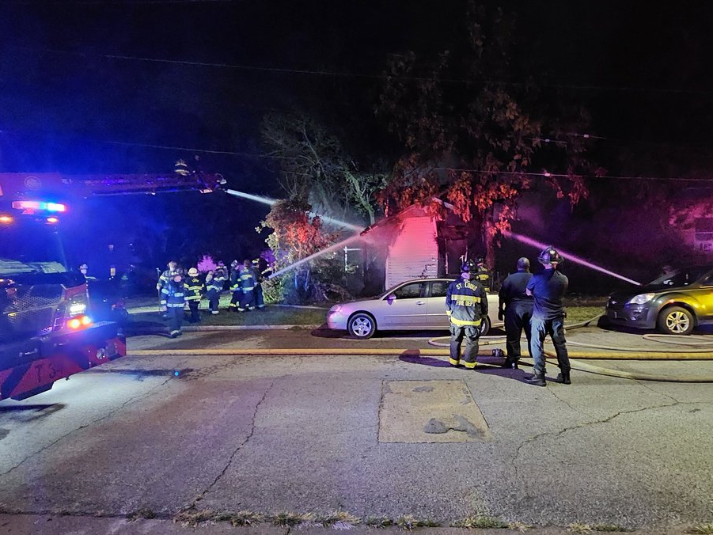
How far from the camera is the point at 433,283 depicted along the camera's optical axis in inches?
390

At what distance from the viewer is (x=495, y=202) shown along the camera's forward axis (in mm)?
15347

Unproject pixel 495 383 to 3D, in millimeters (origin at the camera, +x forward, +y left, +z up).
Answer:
(6224, -1831, -1521)

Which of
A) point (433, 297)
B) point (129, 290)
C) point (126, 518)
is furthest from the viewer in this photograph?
point (129, 290)

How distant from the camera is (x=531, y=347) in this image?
20.4ft

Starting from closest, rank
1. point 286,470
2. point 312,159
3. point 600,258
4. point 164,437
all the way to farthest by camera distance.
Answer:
1. point 286,470
2. point 164,437
3. point 312,159
4. point 600,258

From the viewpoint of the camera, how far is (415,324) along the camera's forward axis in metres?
9.87

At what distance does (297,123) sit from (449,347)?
388 inches

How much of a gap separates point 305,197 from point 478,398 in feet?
38.0

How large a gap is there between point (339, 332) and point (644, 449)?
7.29 m

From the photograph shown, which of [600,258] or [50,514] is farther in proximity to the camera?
[600,258]

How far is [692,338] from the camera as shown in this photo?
8.70 m

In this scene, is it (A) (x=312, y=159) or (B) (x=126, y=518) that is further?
(A) (x=312, y=159)

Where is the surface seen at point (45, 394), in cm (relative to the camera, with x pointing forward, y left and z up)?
(636, 415, -169)

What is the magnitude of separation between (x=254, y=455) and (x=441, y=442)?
172 centimetres

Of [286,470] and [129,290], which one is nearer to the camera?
[286,470]

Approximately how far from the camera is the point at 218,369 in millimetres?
7455

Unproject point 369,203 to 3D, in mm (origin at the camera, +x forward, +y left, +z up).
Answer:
(16637, -450, 2238)

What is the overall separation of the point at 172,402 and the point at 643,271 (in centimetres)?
1858

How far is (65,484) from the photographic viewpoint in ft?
12.7

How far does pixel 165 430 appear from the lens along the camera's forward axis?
4950 mm

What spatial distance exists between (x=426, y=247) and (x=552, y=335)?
37.7ft

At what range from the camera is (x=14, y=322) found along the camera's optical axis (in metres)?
5.31
